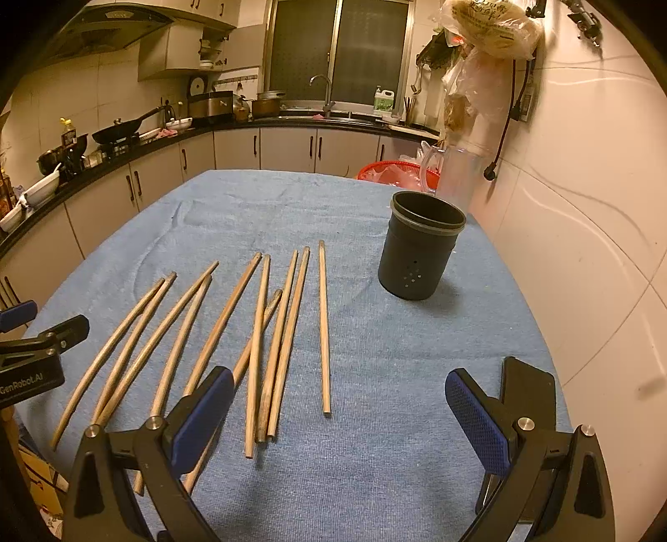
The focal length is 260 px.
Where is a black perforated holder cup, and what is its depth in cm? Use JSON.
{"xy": [421, 246], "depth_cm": 23.5}
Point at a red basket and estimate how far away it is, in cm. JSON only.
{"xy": [396, 173], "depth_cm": 68.9}
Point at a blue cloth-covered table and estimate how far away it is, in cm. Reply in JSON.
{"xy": [396, 375], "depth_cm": 20.7}
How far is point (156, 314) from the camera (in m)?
0.222
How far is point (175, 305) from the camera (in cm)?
22.9
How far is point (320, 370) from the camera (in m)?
0.205
